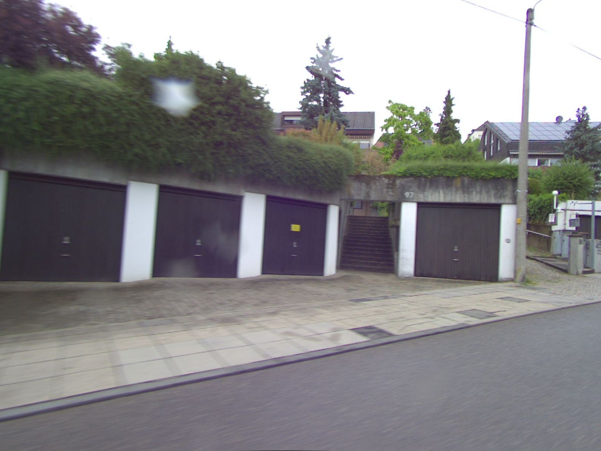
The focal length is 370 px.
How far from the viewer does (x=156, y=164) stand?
9250mm

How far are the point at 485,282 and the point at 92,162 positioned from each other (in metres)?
10.7

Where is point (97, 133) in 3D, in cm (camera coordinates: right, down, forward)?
(-467, -204, 835)

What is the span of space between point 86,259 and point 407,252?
930cm

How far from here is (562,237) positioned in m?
13.5

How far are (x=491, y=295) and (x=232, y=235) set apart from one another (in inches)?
270

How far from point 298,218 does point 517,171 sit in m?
6.71

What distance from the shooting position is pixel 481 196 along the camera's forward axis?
11720 millimetres

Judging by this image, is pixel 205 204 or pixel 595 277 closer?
pixel 205 204

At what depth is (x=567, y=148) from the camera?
30.6 metres

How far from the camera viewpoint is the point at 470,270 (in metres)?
11.9

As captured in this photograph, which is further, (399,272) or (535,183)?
(535,183)

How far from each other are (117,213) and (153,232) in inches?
38.0

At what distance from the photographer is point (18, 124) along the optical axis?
24.6 ft

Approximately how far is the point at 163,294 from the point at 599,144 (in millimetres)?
35484

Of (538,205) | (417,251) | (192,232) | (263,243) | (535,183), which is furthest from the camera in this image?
(535,183)

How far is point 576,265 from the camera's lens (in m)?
13.7

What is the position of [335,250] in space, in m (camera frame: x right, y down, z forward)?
(1.35, 0.91, 14.23)

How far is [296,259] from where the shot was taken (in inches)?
477

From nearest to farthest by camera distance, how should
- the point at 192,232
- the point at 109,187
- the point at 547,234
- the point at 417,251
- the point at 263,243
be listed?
the point at 109,187 → the point at 192,232 → the point at 263,243 → the point at 417,251 → the point at 547,234

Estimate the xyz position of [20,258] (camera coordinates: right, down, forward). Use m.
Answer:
(-6.26, 0.71, 8.04)

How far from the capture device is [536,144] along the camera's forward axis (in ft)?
113

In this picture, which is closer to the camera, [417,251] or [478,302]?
[478,302]
